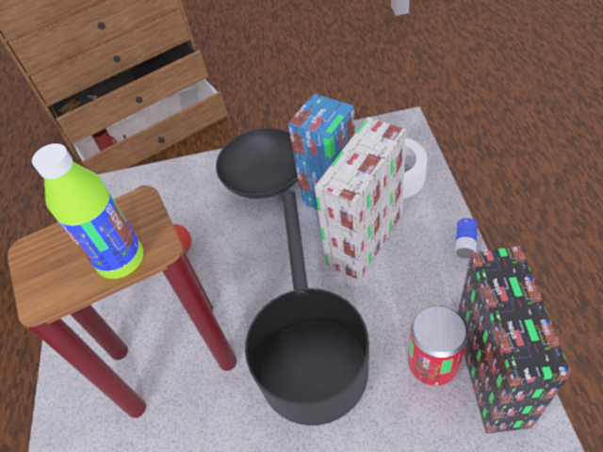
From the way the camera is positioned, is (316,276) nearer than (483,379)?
No

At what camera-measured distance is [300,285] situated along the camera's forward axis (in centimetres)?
79.6

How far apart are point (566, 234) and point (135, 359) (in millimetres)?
1550

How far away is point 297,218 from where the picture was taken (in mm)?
849

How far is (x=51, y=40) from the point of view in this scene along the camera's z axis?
198.5 centimetres

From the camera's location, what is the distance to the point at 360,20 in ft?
9.046

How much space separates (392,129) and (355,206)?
14.8 centimetres

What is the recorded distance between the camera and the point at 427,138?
1074mm

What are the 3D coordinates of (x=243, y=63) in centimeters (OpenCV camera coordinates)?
(-28.2, -79.0, 265.5)

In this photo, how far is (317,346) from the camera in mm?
835

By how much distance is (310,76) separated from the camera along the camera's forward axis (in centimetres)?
253.4

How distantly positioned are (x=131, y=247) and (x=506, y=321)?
0.425 metres

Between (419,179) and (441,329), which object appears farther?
(419,179)

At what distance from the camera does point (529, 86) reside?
232.4 centimetres

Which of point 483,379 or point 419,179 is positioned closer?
point 483,379

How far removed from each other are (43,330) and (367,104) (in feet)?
6.528

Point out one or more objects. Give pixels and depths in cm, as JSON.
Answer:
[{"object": "bowl", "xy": [258, 163], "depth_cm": 108.3}]

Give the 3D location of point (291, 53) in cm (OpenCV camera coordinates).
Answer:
(-4.8, -84.1, 265.9)
